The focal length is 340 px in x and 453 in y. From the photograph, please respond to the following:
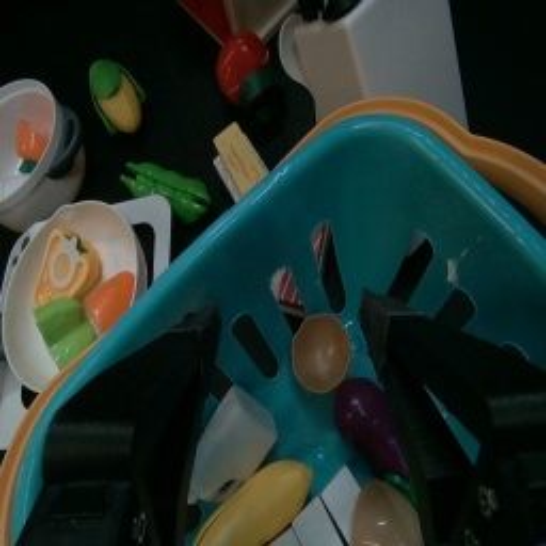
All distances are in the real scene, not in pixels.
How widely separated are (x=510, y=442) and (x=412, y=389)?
0.153 feet

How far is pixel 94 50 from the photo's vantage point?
439 millimetres

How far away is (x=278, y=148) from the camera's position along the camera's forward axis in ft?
1.08

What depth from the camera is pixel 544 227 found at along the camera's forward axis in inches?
6.08

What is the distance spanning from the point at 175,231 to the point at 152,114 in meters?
0.13

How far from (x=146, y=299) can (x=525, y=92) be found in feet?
1.11

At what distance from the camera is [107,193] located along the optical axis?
0.36 meters

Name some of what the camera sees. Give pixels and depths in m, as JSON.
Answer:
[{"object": "yellow banana", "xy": [267, 504], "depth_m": 0.207}, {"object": "purple eggplant", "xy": [367, 427], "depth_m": 0.210}, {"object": "basket", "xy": [257, 235], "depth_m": 0.177}]

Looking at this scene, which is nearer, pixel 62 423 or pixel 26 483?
pixel 62 423

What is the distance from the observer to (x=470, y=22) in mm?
326

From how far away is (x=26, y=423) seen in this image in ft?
0.52

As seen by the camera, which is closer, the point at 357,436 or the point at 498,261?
the point at 498,261

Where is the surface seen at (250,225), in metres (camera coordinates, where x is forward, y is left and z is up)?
(0.171, 0.011, 0.021)

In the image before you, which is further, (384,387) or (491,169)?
(491,169)

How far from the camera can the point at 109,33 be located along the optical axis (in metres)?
0.44

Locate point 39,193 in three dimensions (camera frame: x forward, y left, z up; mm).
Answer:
(323, 227, 64)

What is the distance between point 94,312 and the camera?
25.5 centimetres
